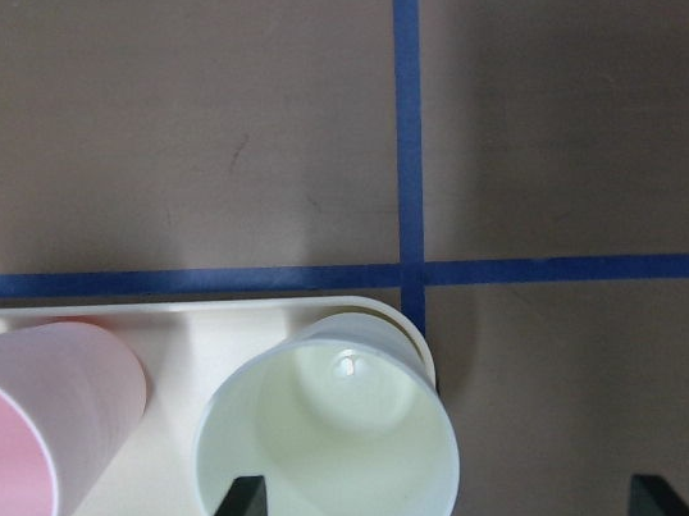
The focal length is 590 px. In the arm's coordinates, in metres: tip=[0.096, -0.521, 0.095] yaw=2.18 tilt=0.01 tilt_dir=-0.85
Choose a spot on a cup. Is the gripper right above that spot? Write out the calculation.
Cup: at (334, 414)
Where the gripper would land: (451, 468)
Gap right in the picture ≈ -0.045 m
Gap up in the picture ≈ -0.012 m (measured in the arm's xy plane; from this camera angle, the point appears above the landing spot)
Picture right, in the arm's axes = (cos(yaw), sin(yaw)) = (cos(2.18), sin(2.18)) = (-0.572, 0.820)
Picture up, in the arm's axes = (-sin(yaw), cos(yaw)) = (-0.820, -0.572)
Move = gap right × picture right + gap up × picture up = -0.045 × (-0.572, 0.820) + (-0.012) × (-0.820, -0.572) = (0.036, -0.030) m
Target = tip + move = (0.096, -0.521) + (0.036, -0.030) = (0.132, -0.551) m
Distance to move = √(0.036² + (-0.030)²) = 0.047 m
Lined up (within 0.02 m)? 0.047 ≥ 0.02, so no
